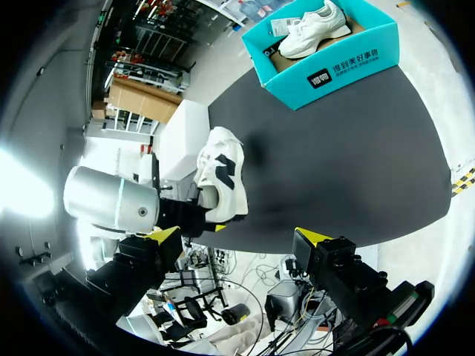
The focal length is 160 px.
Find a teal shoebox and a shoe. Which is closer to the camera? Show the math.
Teal shoebox: pixel (312, 76), depth ≈ 27.9 cm
Shoe: pixel (220, 161), depth ≈ 41.6 cm
Comparison: 27.9 < 41.6
Closer: teal shoebox
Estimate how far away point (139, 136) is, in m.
4.25
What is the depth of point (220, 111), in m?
0.69
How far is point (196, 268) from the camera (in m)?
1.71
